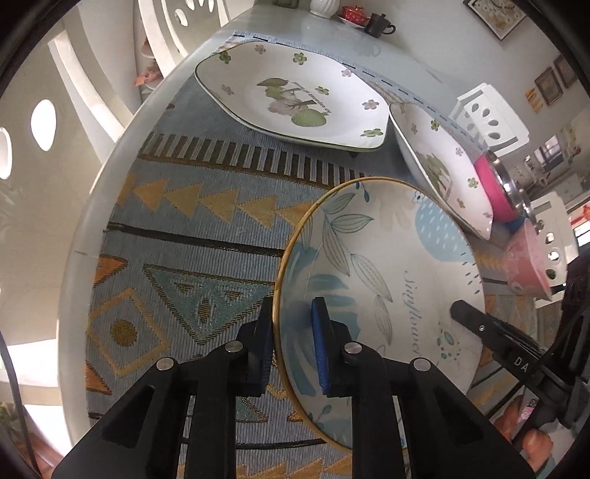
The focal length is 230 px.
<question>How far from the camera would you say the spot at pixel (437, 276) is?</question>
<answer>~17.1 cm</answer>
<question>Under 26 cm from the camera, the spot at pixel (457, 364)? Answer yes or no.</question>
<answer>yes</answer>
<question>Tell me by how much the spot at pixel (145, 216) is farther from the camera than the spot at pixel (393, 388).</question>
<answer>~6.3 cm</answer>
